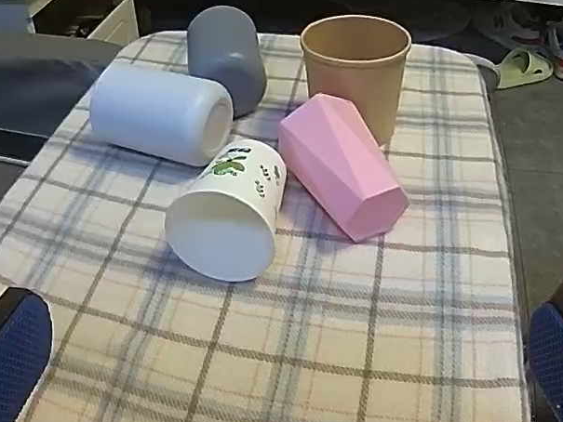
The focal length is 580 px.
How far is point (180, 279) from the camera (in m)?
0.372
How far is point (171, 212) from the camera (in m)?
0.353
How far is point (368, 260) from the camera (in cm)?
38.3
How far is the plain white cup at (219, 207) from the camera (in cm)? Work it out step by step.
Real span ≈ 6.4 cm
Edge pixels: (173, 200), (276, 216)
Apparent span = √((276 - 173)² + (216 - 200)²) = 104 px
Distance from the camera = focal length × real span / apparent span = 580 × 6.4 / 104 = 35.7 cm
